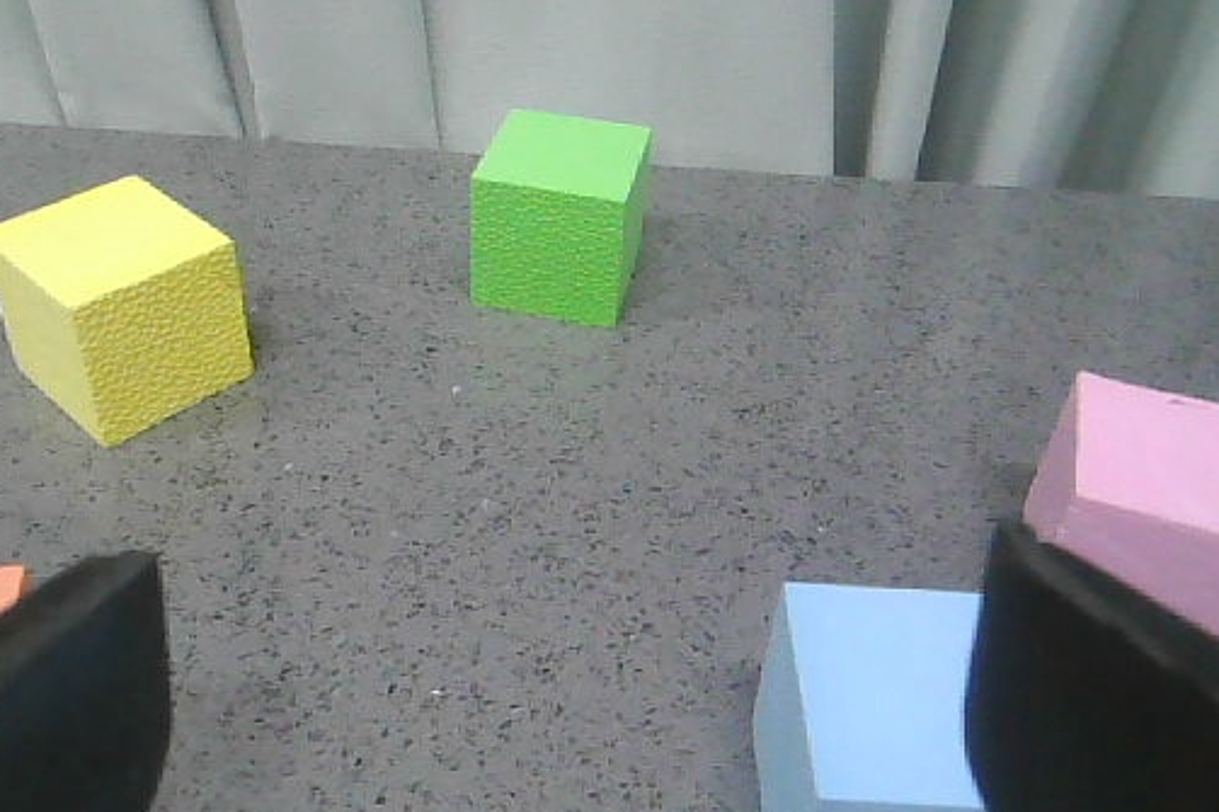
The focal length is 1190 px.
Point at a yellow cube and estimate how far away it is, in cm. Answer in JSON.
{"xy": [117, 301], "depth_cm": 38.7}
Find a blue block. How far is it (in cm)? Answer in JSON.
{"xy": [880, 779], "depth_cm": 25.9}
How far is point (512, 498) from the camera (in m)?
0.403
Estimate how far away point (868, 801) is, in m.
0.255
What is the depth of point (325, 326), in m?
0.474
